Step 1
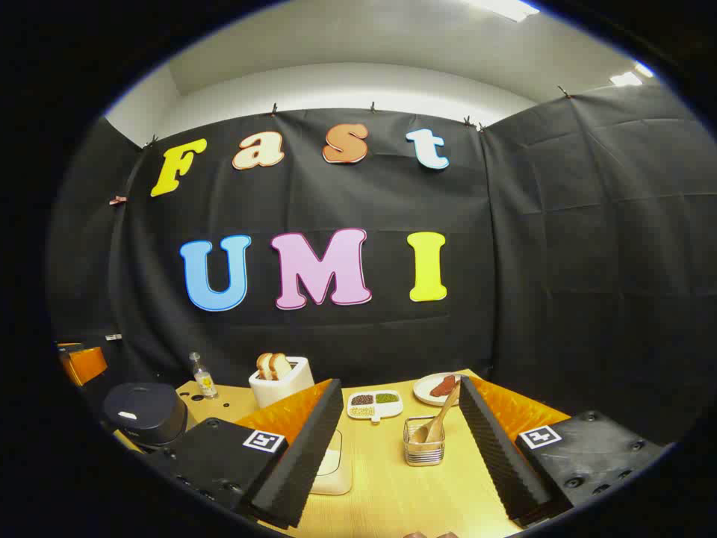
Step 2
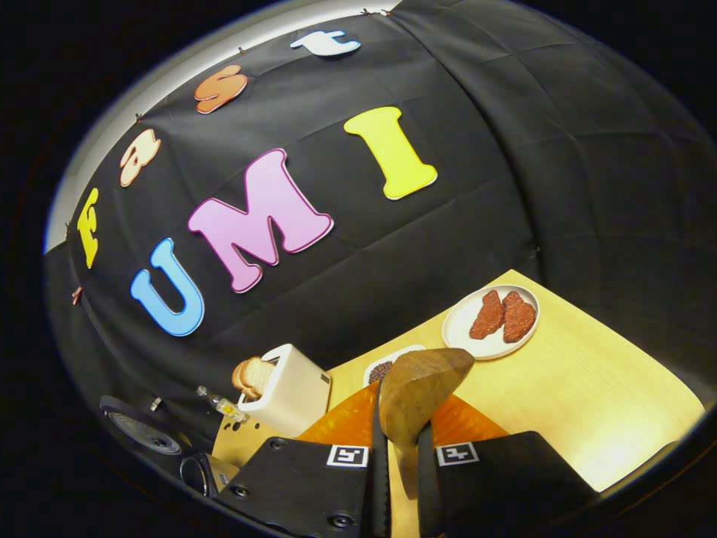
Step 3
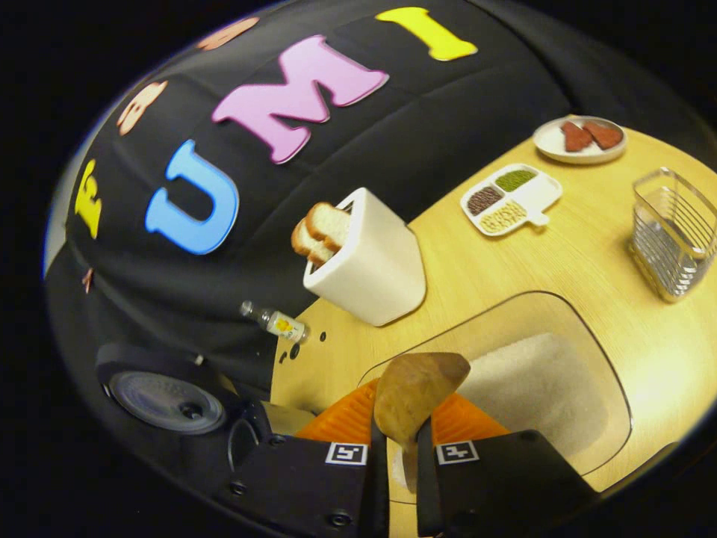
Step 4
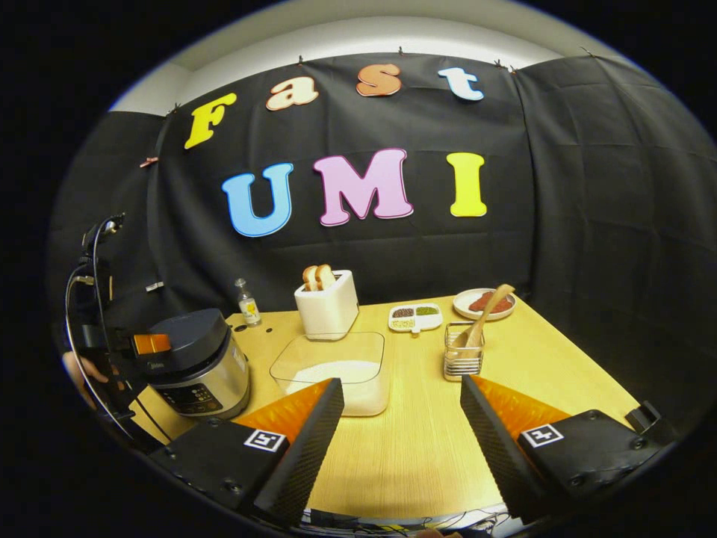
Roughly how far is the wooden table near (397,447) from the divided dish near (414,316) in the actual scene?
distance from the wooden table near (397,447) to the divided dish near (414,316) is roughly 47.5 centimeters
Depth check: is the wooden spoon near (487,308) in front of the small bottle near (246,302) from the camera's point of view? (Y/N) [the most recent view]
Y
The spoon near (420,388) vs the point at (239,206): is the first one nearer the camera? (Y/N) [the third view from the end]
Y
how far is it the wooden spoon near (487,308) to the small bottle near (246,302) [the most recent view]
The direct distance between the wooden spoon near (487,308) and the small bottle near (246,302) works out to 77.9 centimeters.
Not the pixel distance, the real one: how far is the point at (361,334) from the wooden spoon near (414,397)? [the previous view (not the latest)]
The 3D distance between the point at (361,334) and the wooden spoon near (414,397) comes to 37.0 centimeters.
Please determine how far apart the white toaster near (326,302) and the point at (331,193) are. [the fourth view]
distance from the white toaster near (326,302) to the point at (331,193) is roughly 48.7 centimeters
